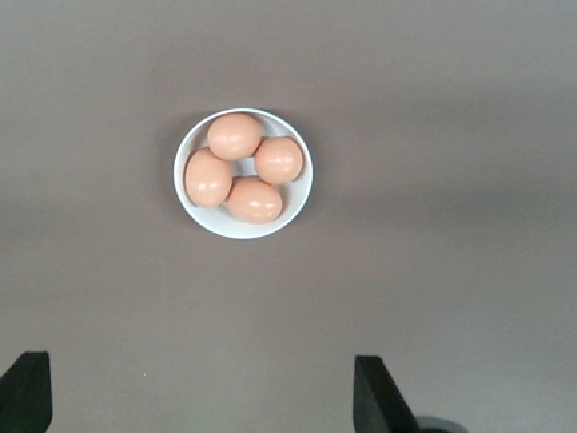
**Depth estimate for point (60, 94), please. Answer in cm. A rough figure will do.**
45 cm.

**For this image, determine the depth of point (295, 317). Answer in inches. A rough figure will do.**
22 in.

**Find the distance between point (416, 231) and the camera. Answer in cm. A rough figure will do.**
53 cm.

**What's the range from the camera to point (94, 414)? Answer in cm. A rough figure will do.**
60 cm.

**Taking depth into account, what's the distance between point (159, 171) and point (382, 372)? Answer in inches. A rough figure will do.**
15 in.

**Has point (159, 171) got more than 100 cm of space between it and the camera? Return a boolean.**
False

